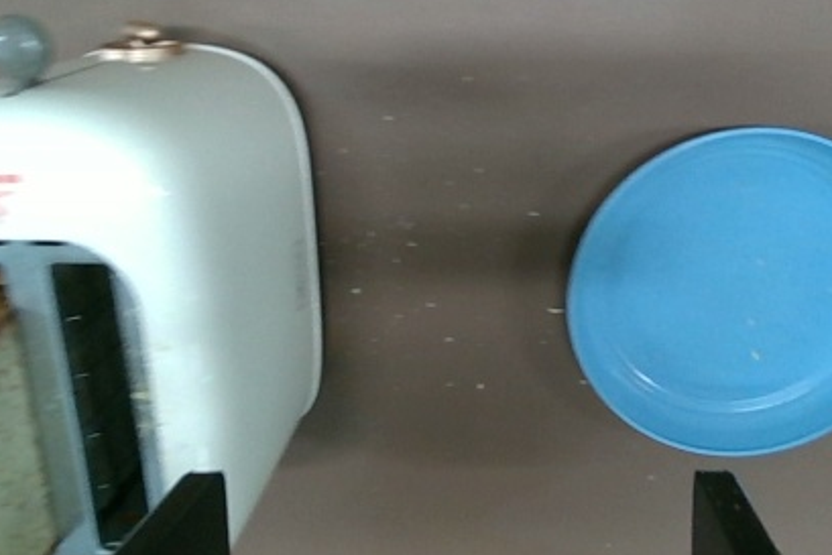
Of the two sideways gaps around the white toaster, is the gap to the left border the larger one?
no
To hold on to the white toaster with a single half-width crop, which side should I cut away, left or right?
right
